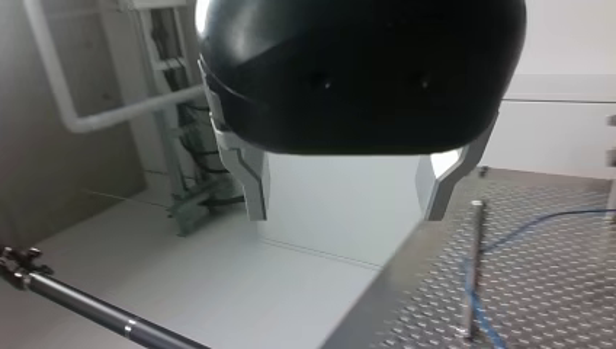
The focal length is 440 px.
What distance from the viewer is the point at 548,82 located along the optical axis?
3.838 ft

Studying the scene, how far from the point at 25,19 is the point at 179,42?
81.3 centimetres

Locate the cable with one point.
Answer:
(531, 223)

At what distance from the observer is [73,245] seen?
219.4cm

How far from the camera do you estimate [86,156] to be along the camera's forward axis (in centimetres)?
244.4

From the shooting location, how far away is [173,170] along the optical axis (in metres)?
2.09

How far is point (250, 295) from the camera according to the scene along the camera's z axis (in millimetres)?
1665

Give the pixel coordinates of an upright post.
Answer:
(474, 268)

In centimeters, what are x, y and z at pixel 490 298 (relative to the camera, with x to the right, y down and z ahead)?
(20.6, 12.9, 51.6)

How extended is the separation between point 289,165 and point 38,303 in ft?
3.81

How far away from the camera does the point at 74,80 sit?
2330 millimetres

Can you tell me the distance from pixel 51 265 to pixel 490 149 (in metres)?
1.93

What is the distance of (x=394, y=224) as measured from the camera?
1617 millimetres

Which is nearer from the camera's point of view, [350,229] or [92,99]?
[350,229]

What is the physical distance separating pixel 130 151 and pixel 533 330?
259.2 centimetres

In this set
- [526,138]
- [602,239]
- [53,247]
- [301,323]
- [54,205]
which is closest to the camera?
[602,239]

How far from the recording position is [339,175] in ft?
5.44

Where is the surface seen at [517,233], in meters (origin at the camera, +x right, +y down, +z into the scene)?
(0.295, 0.065, 0.638)

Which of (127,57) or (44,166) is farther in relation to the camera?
(127,57)
